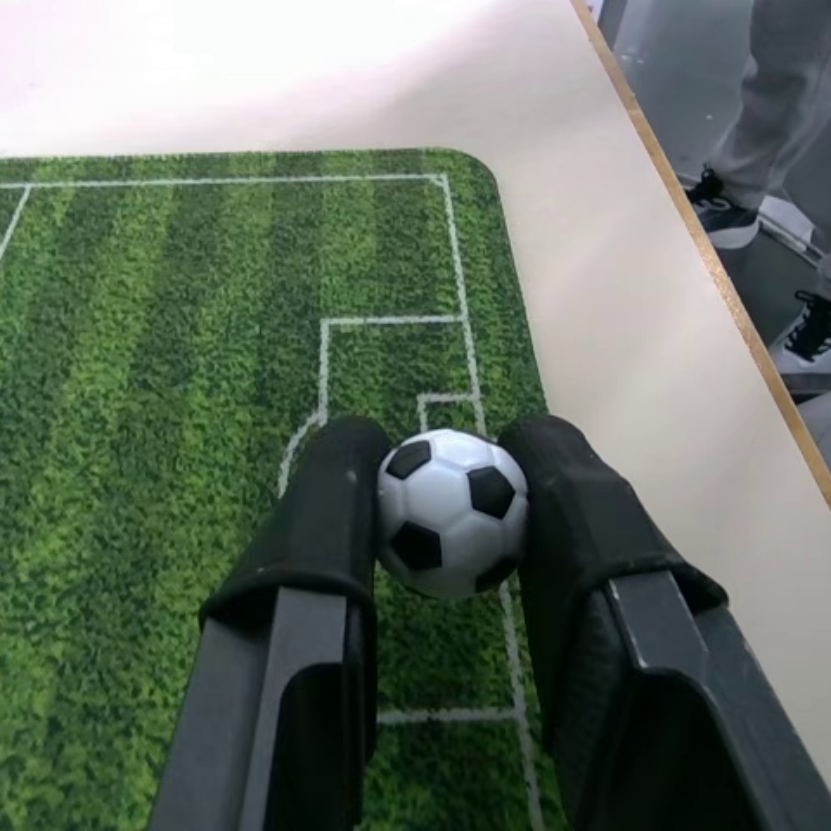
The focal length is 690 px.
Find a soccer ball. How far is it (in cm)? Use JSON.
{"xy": [450, 513], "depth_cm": 8.0}
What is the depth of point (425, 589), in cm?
8.4
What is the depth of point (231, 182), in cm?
18.3
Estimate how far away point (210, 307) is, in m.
0.156
